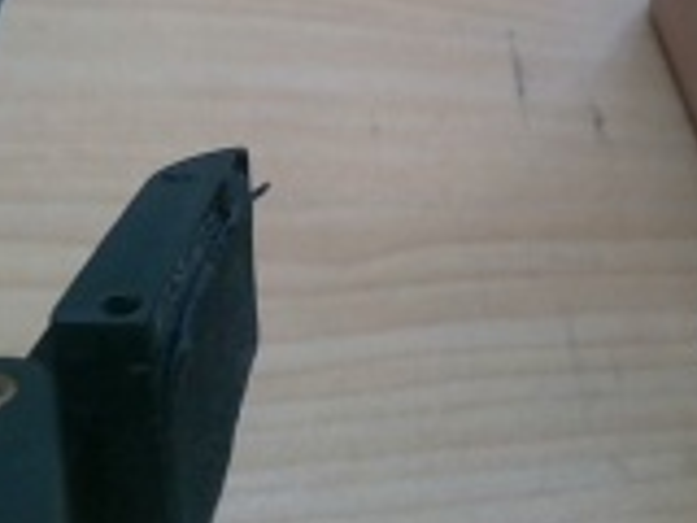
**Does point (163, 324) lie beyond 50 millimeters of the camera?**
yes

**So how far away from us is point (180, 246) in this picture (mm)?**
Maybe 79 millimeters.

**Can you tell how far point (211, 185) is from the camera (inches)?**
Maybe 3.6 inches.

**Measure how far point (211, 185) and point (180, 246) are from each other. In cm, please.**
The distance is about 1.3 centimeters.

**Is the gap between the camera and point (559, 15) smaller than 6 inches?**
no

